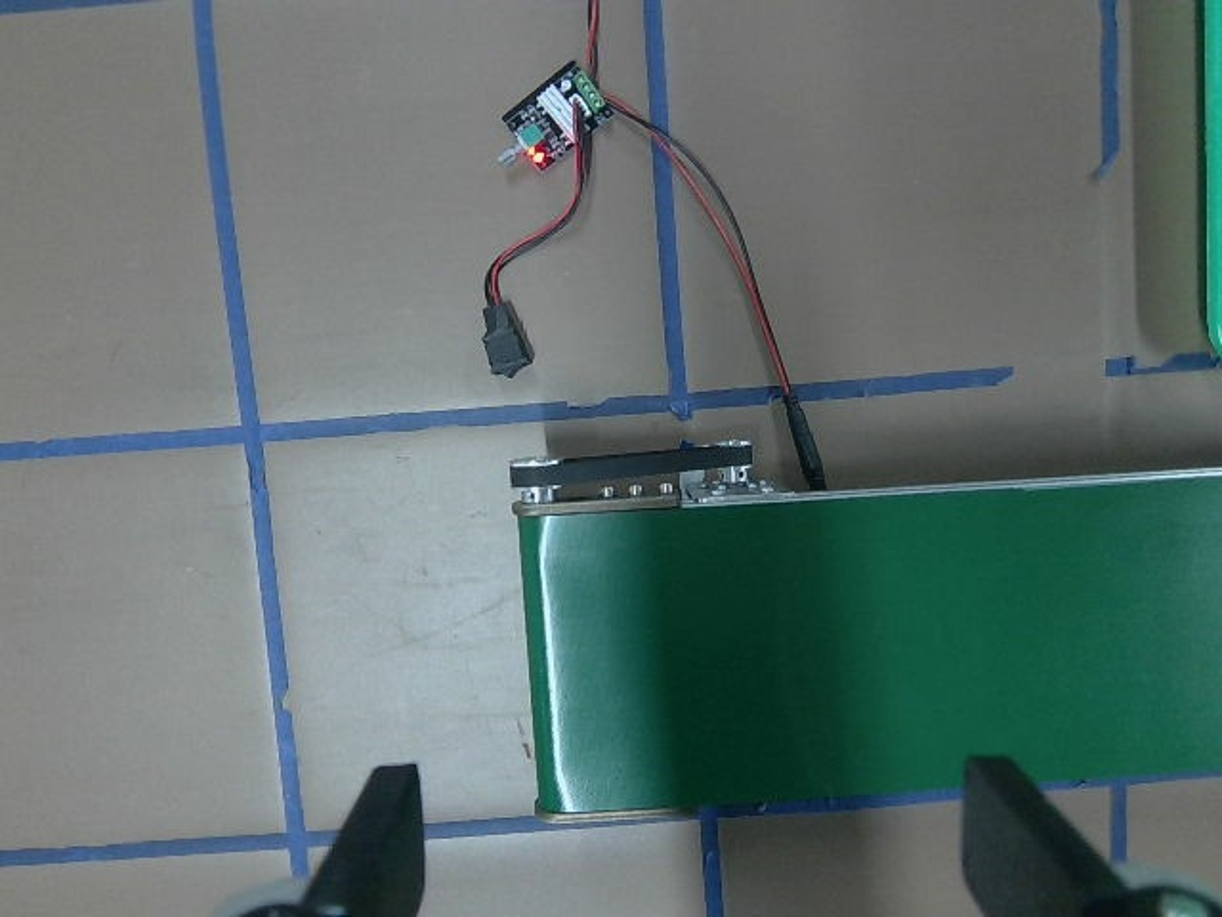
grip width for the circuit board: 0.031 meters.
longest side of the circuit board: 0.050 meters.
